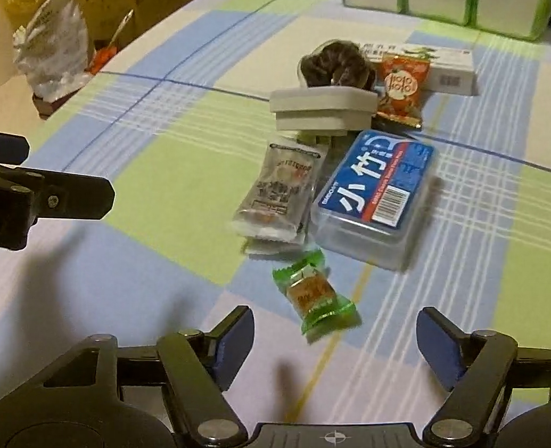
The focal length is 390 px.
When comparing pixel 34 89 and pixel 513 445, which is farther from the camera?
pixel 34 89

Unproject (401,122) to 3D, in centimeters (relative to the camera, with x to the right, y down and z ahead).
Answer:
(9.5, -7.8, 28.8)

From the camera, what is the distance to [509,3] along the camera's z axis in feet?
1.087

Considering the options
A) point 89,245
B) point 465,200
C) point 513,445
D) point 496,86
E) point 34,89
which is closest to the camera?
point 513,445

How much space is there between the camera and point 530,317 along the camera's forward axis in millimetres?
181

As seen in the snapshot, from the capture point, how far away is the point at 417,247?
225 mm

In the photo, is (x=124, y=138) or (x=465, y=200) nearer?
(x=465, y=200)

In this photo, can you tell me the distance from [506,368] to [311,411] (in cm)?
12.5

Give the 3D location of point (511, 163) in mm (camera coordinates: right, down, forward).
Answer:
(169, -44, 250)

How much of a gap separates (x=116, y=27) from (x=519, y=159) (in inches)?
47.12

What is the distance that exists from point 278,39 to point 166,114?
158 mm

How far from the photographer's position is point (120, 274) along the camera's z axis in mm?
250

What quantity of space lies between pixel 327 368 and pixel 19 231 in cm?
15.0

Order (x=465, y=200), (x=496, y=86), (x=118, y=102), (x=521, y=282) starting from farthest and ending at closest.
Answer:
(x=118, y=102), (x=496, y=86), (x=465, y=200), (x=521, y=282)

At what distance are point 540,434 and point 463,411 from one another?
0.051ft

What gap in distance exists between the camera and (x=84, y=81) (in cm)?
94.7

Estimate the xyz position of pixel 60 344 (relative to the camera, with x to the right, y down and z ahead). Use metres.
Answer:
(-0.141, 0.076, 0.224)

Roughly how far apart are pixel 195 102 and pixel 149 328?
22.4cm

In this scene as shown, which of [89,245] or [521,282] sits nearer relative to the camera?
[521,282]

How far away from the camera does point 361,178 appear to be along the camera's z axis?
0.224m

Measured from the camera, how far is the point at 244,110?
1.120 feet

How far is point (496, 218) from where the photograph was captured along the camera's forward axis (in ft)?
0.739

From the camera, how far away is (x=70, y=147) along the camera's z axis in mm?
361
